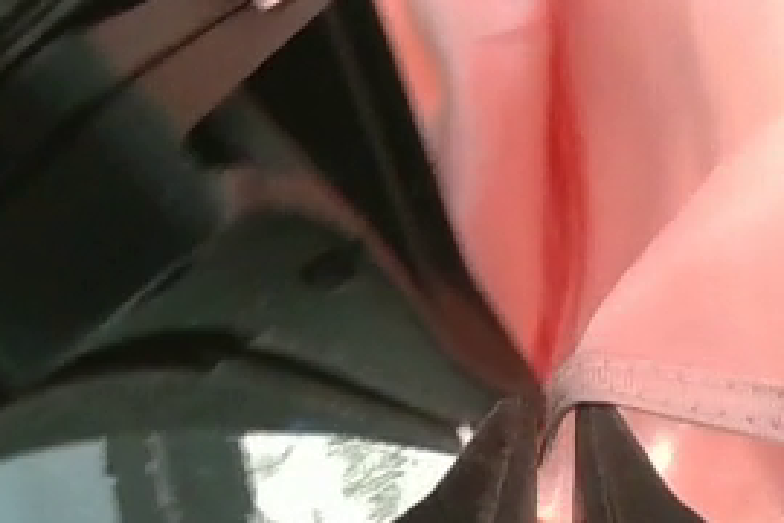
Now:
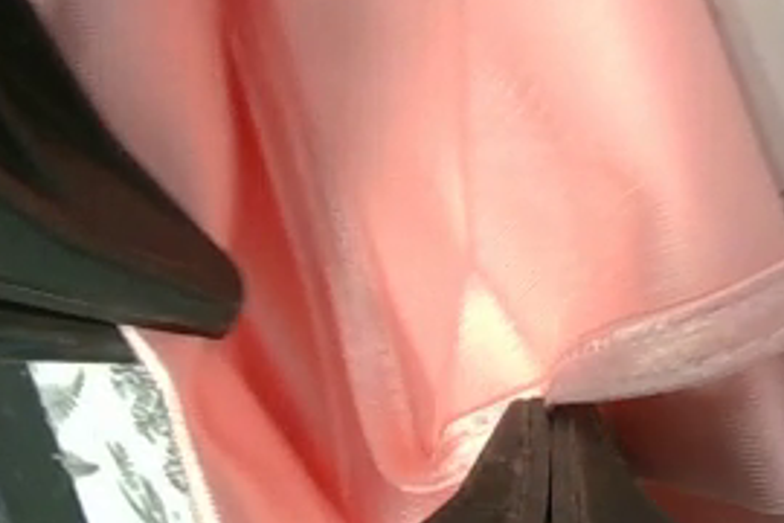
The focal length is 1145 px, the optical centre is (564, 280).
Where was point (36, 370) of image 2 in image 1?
[251, 438]
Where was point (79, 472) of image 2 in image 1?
out of view
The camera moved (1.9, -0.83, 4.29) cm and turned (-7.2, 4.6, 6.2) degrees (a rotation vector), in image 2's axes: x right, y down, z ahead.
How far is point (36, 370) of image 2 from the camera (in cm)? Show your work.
Match in image 1: (251, 438)
Lens distortion: small
Corrected for the turn = (251, 438) rotated by (7.2, -4.6, -6.2) degrees = (166, 334)
Parallax in x = 166 - 36 = 130 px
Pixels from centre = 166 - 564 = -398 px
Depth = (focal length × move right - pixels from centre × move ahead) / parallax = (1145 × 1.9 - (-398) × 4.29) / 130 = (2175.5 - (-1707.42)) / 130 = 3882.92 / 130 = 29.9 cm
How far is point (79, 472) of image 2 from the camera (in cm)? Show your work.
Match in image 1: out of view, so can't triangulate
Depth ≈ 30.2 cm
